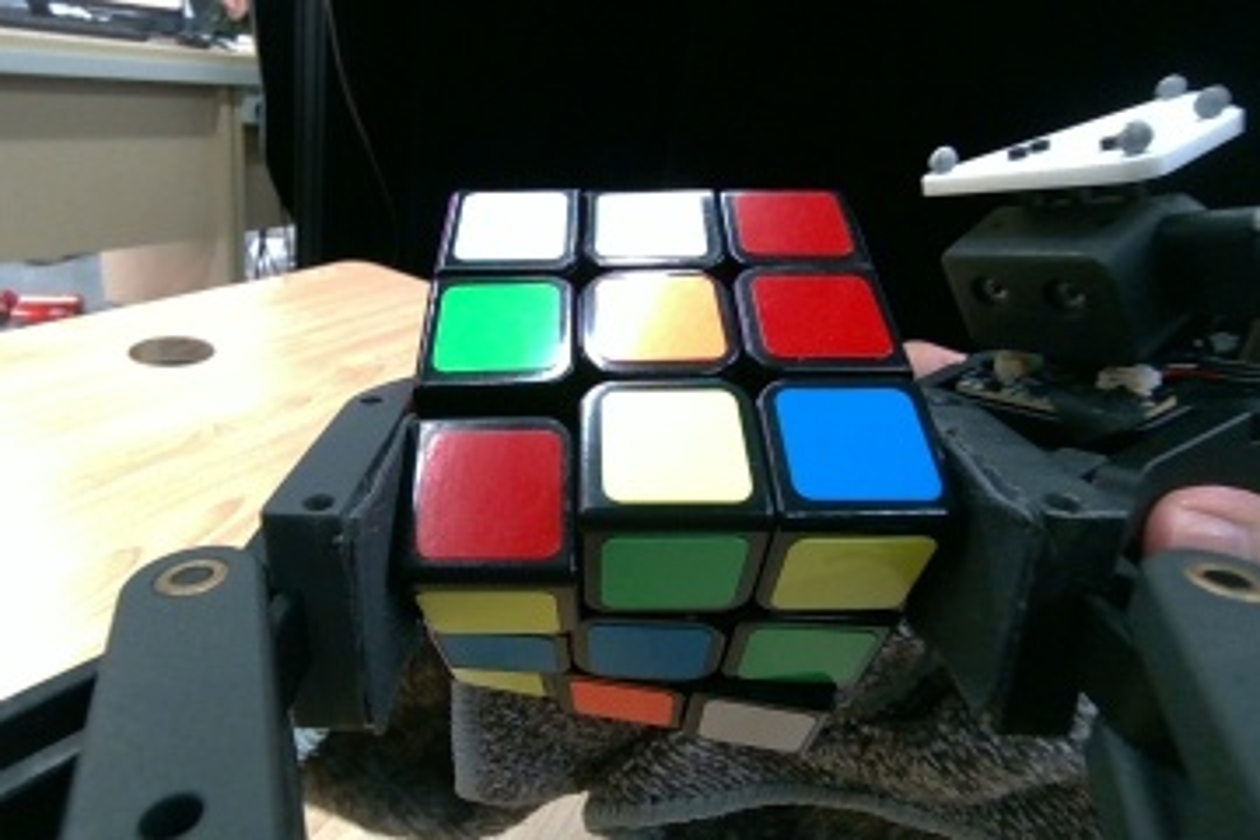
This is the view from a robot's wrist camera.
Query: Would you mind estimating how wide the scrambled puzzle cube is?
1) 2.1 centimeters 2) 3.0 centimeters 3) 6.1 centimeters 4) 4.3 centimeters
Result: 3
Query: What depth would a depth sensor at the camera report for the scrambled puzzle cube?
1) 8.2 centimeters 2) 17.9 centimeters
Result: 1
